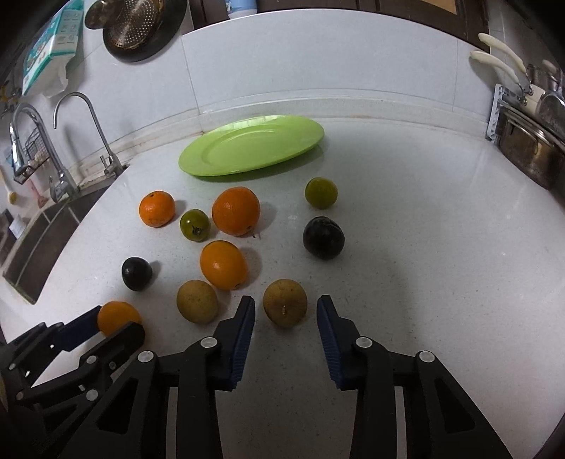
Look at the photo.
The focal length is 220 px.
<question>Distance of pixel (428,298) from the lens?
(A) 124 millimeters (B) 87 millimeters</question>
<answer>A</answer>
<question>Distance of pixel (422,331) from the lens?
(A) 64 millimeters (B) 328 millimeters (C) 110 millimeters (D) 190 millimeters</question>
<answer>C</answer>
<question>Distance of pixel (136,88) from the lens?
(A) 62 millimeters (B) 321 millimeters (C) 185 millimeters (D) 107 millimeters</question>
<answer>B</answer>
<question>Distance of pixel (167,151) from the lens?
(A) 388 millimeters (B) 1269 millimeters (C) 215 millimeters (D) 702 millimeters</question>
<answer>A</answer>
<question>Distance of pixel (272,260) from the lens?
(A) 241 millimeters (B) 162 millimeters (C) 108 millimeters (D) 73 millimeters</question>
<answer>B</answer>
<question>Distance of pixel (275,400) from the lens?
(A) 57 millimeters (B) 96 millimeters</question>
<answer>B</answer>
<question>Does the gap between the lens and pixel (272,375) exceed 60 millimeters?
(A) No (B) Yes</question>
<answer>B</answer>
<question>How far is it from pixel (428,298) over to pixel (422,331)?
(A) 25 millimeters (B) 47 millimeters</question>
<answer>A</answer>
